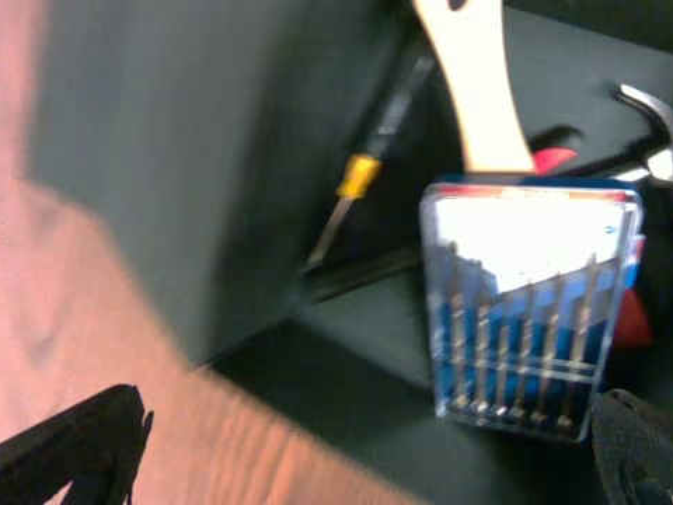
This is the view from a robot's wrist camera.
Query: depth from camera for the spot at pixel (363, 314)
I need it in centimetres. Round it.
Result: It's about 26 cm away.
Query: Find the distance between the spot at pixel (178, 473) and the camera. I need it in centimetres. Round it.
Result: 34 cm from the camera.
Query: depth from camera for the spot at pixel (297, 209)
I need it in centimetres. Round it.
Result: Roughly 23 cm.
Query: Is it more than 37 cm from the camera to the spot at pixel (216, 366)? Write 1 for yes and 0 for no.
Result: 0
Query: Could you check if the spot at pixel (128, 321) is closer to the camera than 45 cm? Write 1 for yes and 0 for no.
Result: 1
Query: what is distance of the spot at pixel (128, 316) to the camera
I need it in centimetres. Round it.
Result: I'd say 34 cm.
